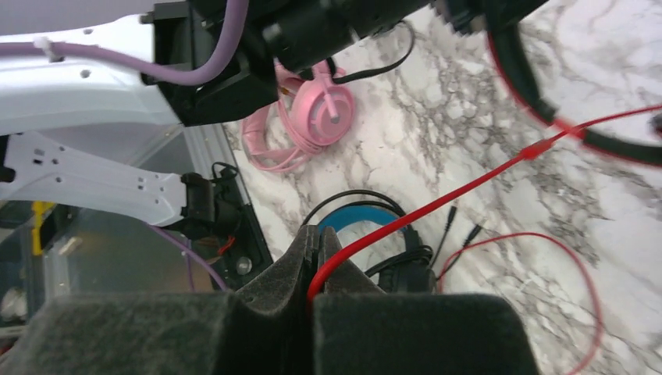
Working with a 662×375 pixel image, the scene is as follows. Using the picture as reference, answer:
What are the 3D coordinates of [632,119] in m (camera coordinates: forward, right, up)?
(0.396, 0.355, 0.083)

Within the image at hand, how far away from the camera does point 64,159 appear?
1.144 feet

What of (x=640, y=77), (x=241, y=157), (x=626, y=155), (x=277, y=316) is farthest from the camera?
(x=241, y=157)

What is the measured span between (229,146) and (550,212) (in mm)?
540

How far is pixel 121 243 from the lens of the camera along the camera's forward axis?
72.0 centimetres

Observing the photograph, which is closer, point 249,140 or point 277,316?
point 277,316

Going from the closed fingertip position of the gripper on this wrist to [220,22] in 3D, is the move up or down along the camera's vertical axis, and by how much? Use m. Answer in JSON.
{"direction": "up", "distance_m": 0.116}

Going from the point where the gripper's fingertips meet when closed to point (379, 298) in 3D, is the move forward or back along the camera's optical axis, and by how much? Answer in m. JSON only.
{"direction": "back", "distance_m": 0.116}

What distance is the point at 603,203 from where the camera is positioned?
0.39 m

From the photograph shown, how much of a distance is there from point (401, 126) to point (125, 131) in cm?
57.6

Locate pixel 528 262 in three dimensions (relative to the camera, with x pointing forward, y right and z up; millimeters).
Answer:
(405, 236, -88)

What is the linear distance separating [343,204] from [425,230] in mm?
129

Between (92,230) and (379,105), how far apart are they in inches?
27.91

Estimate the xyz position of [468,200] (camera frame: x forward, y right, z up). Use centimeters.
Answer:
(45.1, 18.1, -1.4)

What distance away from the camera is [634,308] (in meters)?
0.35

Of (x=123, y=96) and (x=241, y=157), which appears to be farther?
(x=241, y=157)

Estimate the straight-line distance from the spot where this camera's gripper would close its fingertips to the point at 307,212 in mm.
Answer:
402

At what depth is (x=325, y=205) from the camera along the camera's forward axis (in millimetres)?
514

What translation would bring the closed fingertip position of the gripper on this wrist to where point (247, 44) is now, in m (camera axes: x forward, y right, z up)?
(0.065, -0.049, 0.111)

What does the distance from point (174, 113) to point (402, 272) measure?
10.86 inches

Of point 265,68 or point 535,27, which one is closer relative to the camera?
point 265,68

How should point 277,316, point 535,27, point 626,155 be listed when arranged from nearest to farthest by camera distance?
1. point 277,316
2. point 626,155
3. point 535,27

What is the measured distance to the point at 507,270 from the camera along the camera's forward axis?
0.41 meters

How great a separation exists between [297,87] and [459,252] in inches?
13.14

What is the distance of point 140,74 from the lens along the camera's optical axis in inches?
8.56

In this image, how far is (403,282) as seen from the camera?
366 mm

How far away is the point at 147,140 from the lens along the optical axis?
0.75m
